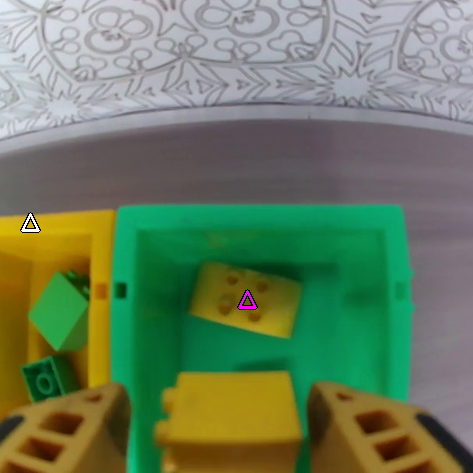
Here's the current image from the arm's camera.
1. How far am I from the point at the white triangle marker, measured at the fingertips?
Approximately 0.122 m
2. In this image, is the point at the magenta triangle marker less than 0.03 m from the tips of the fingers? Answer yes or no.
No
